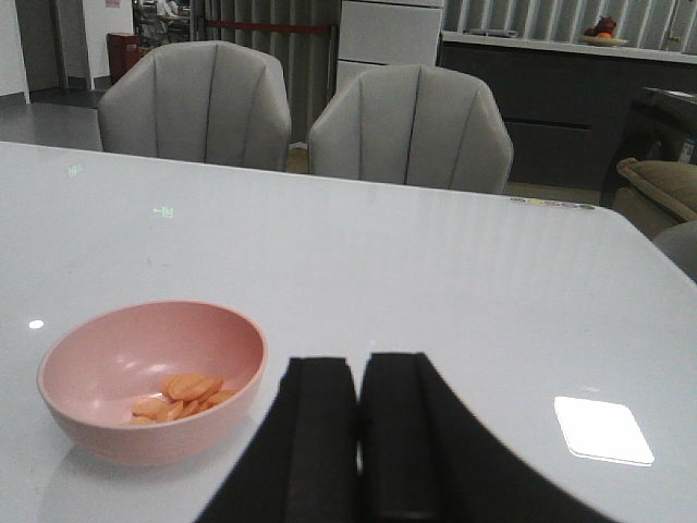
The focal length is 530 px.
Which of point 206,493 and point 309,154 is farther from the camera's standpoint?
point 309,154

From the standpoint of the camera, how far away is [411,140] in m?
1.337

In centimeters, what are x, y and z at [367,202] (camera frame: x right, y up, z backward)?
(3.4, 7.2, -82.5)

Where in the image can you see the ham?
[180, 398]

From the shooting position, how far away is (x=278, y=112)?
1294 mm

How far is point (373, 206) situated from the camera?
31.95 inches

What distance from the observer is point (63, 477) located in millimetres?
318

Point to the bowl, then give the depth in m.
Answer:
(110, 430), 0.285 m

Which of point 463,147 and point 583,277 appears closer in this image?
point 583,277

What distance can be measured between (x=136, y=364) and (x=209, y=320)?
5.6 centimetres

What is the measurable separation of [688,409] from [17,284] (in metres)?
0.601

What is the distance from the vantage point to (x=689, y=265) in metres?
0.706

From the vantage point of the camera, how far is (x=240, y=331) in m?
0.385

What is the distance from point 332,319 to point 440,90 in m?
0.951

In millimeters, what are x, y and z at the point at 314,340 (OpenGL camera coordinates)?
(-28, -81, -472)

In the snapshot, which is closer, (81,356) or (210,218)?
(81,356)

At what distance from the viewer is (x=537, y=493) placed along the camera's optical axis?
0.241ft

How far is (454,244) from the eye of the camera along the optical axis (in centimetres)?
69.8

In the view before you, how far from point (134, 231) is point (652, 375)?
56.9 centimetres
